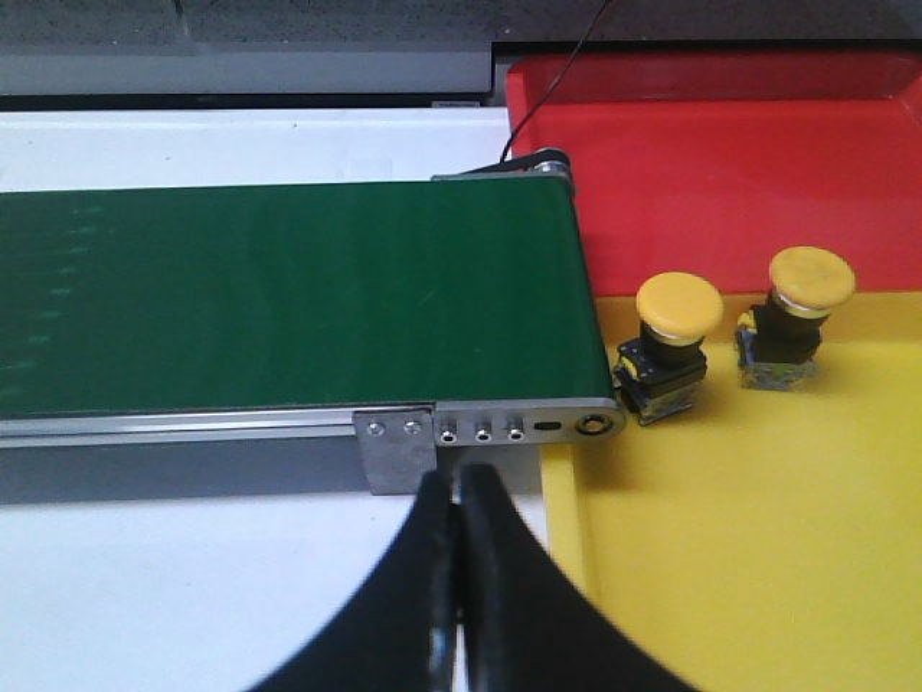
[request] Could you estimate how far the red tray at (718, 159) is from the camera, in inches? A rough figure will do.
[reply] 20 inches
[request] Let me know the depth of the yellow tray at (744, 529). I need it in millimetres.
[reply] 327 millimetres
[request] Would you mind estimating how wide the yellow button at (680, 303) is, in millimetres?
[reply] 36 millimetres
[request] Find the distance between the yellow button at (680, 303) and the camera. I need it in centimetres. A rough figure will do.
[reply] 32 centimetres
